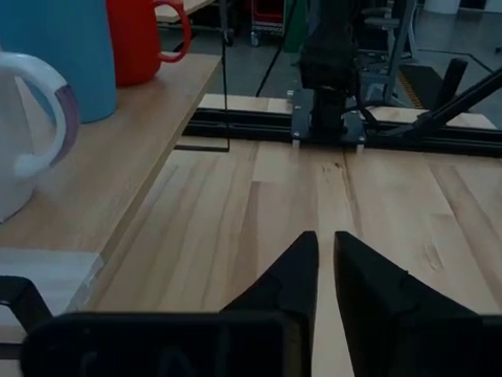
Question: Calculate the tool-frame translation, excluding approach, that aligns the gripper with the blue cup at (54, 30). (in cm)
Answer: left: 18.1 and up: 8.1

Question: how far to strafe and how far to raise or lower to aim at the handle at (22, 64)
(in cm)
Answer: left: 13.7 and up: 5.8

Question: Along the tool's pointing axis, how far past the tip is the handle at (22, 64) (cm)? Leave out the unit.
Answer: 6.6

